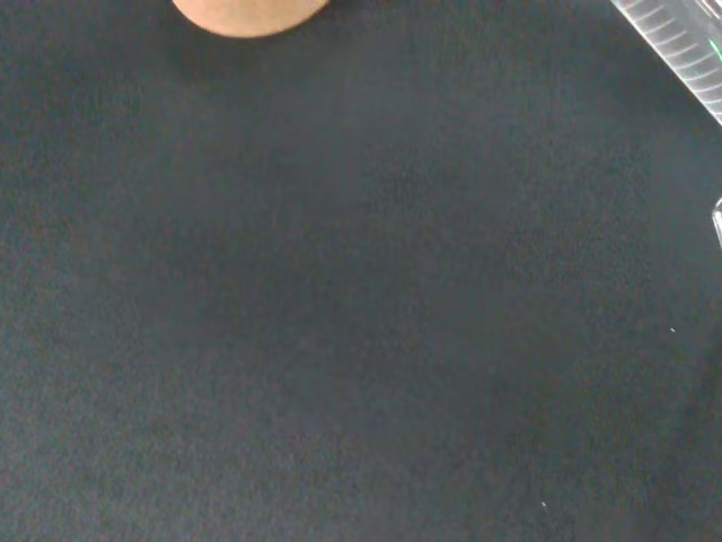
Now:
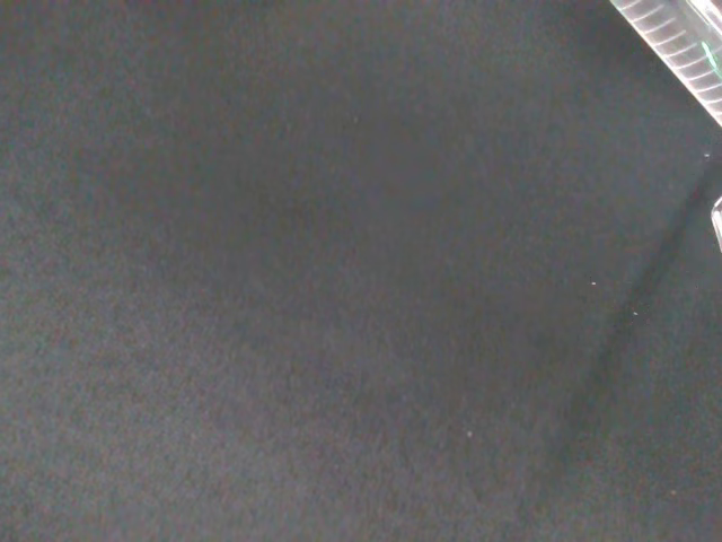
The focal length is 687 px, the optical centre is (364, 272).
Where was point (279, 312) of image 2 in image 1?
[328, 371]
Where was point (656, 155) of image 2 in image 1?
out of view
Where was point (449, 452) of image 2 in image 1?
[520, 526]
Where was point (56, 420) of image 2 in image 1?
[99, 493]
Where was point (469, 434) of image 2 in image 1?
[544, 505]
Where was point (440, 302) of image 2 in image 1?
[500, 356]
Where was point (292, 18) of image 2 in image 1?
[339, 85]
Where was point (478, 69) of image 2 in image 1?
[526, 119]
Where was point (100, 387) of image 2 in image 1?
[145, 457]
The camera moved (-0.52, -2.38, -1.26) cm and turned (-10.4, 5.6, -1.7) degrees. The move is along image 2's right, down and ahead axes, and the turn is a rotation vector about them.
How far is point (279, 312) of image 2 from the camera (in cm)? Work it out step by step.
In image 1: (328, 371)
Lens distortion: small
With the camera's turn undone = (328, 371) rotated by (10.4, -5.6, 1.7) degrees = (260, 244)
Shift in y = 244 - 312 = -68 px
Pixels from centre = 244 - 272 = -28 px
Depth = (focal length * move down - pixels from centre * move ahead) / shift = (687 * (-2.38) - (-28) * (-1.26)) / (-68) = (-1635.06 - 35.28) / (-68) = -1670.34 / (-68) = 24.6 cm
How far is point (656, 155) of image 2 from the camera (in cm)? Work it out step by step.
In image 1: out of view, so can't triangulate
Estimated depth ~ 24.6 cm
